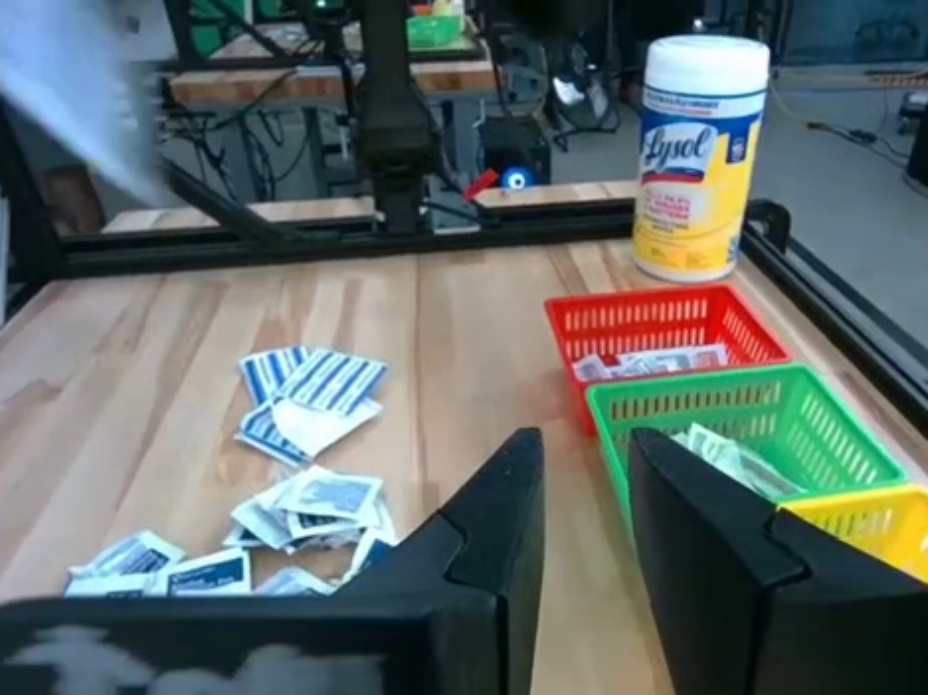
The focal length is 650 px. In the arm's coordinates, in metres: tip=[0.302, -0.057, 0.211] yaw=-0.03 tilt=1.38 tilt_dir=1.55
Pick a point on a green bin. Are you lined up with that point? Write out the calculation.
Green bin: pixel (750, 432)
Spot straight below the gripper: below the picture
Gap right in the picture ≈ 0.124 m
Gap up in the picture ≈ 0.263 m
Picture right, in the arm's axes = (cos(yaw), sin(yaw)) = (cos(-0.03), sin(-0.03)) = (1.000, -0.030)
Picture up, in the arm's axes = (-sin(yaw), cos(yaw)) = (0.030, 1.000)
Move = gap right * picture right + gap up * picture up = 0.124 * (1.000, -0.030) + 0.263 * (0.030, 1.000) = (0.132, 0.259) m
Target = tip + move = (0.302, -0.057) + (0.132, 0.259) = (0.434, 0.202) m
Distance to move = sqrt(0.132^2 + 0.259^2) = 0.291 m
Lined up (within 0.02 m)? 0.291 >= 0.02, so no
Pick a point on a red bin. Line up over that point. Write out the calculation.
Red bin: pixel (657, 341)
Spot straight below the gripper: below the picture
Gap right in the picture ≈ 0.076 m
Gap up in the picture ≈ 0.372 m
Picture right, in the arm's axes = (cos(yaw), sin(yaw)) = (cos(-0.03), sin(-0.03)) = (1.000, -0.030)
Picture up, in the arm's axes = (-sin(yaw), cos(yaw)) = (0.030, 1.000)
Move = gap right * picture right + gap up * picture up = 0.076 * (1.000, -0.030) + 0.372 * (0.030, 1.000) = (0.087, 0.370) m
Target = tip + move = (0.302, -0.057) + (0.087, 0.370) = (0.389, 0.313) m
Distance to move = sqrt(0.087^2 + 0.370^2) = 0.380 m
Lined up to begin with (within 0.02 m)? 0.380 >= 0.02, so no
